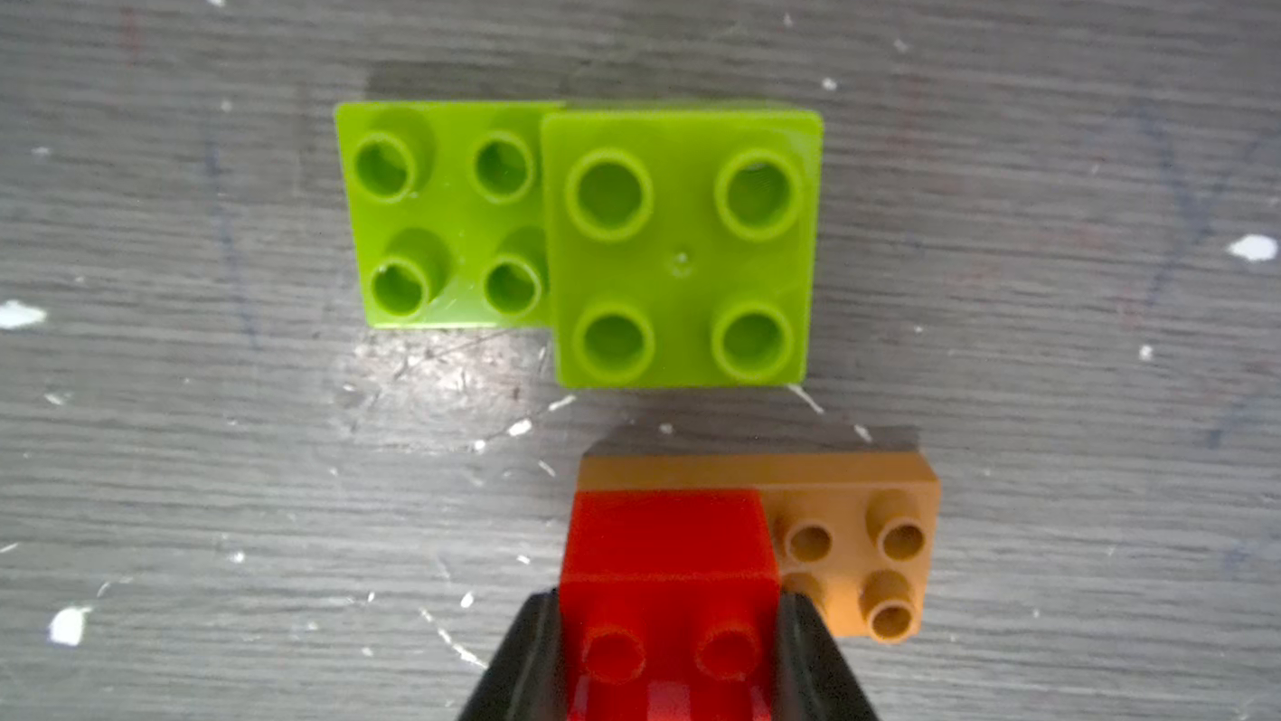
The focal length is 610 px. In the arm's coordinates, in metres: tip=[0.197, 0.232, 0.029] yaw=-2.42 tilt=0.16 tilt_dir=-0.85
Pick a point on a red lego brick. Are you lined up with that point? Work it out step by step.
Red lego brick: pixel (672, 560)
Where the gripper would land: (692, 622)
Offset right in the picture ≈ -0.003 m
Offset up in the picture ≈ 0.016 m
Picture right, in the arm's axes = (cos(yaw), sin(yaw)) = (cos(-2.42), sin(-2.42)) = (-0.751, -0.661)
Picture up, in the arm's axes = (-sin(yaw), cos(yaw)) = (0.661, -0.751)
Move = offset right × picture right + offset up × picture up = -0.003 × (-0.751, -0.661) + 0.016 × (0.661, -0.751) = (0.013, -0.010) m
New position = tip + move = (0.197, 0.232) + (0.013, -0.010) = (0.210, 0.222) m
Distance to move = √(0.013² + (-0.010)²) = 0.016 m
Lined up (within 0.02 m)? 0.016 < 0.02, so yes
